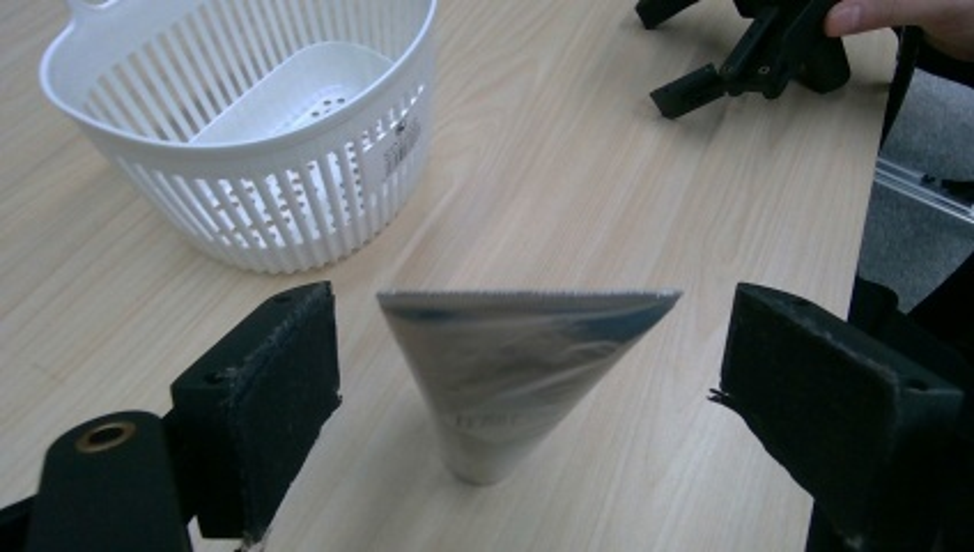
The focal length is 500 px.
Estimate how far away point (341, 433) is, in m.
0.221
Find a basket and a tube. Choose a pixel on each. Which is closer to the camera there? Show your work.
Basket: at (249, 100), depth ≈ 27.4 cm
Tube: at (508, 350), depth ≈ 11.2 cm
Comparison: 11.2 < 27.4
Closer to the camera: tube
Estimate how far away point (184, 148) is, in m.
0.163
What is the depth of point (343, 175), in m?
0.205
